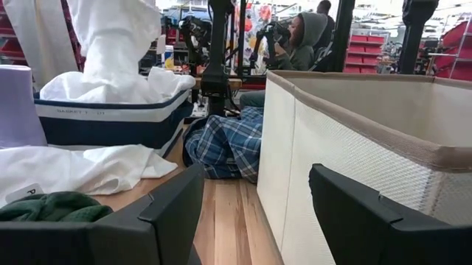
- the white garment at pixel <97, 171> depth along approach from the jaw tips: 0.25 meters.
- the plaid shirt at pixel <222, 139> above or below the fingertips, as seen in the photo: Above.
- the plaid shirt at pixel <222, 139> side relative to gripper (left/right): Left.
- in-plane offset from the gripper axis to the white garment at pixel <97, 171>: Left 0.24 meters and down 0.14 meters.
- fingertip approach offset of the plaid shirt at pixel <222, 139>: 0.31 meters.
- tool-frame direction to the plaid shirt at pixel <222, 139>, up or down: Down.
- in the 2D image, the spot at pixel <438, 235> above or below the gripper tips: Below.
